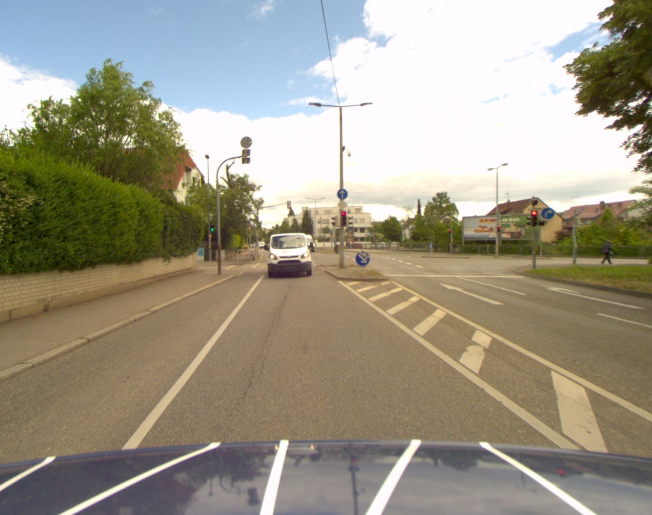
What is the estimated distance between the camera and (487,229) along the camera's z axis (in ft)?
153

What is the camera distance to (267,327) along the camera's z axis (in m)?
7.72

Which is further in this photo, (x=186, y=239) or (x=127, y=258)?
(x=186, y=239)

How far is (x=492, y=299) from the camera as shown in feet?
33.8

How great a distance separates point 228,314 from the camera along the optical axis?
29.6ft

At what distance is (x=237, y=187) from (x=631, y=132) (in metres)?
23.7

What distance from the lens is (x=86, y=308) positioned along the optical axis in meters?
9.14

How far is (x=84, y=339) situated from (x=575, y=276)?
16.2 m

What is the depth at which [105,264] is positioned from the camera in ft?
32.6

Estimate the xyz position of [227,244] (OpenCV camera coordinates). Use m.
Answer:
(-8.27, -1.05, 31.15)

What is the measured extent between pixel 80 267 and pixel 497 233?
45.0 m

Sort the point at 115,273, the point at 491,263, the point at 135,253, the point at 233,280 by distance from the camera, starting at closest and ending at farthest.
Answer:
the point at 115,273 < the point at 135,253 < the point at 233,280 < the point at 491,263

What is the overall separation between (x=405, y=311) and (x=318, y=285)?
5.10 metres

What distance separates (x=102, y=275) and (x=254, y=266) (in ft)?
51.7

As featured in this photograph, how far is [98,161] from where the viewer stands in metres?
12.8

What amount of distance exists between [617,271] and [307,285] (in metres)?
11.6

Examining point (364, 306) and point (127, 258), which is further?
point (127, 258)

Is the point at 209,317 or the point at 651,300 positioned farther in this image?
the point at 651,300

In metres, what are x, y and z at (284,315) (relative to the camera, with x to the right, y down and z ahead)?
(-1.03, 1.32, 8.96)

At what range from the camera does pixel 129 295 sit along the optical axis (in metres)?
11.6

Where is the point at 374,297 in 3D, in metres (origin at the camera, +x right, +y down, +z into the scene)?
(1.16, 1.03, 10.21)

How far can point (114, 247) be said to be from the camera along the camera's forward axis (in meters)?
10.0

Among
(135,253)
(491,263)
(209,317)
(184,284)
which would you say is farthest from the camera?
(491,263)
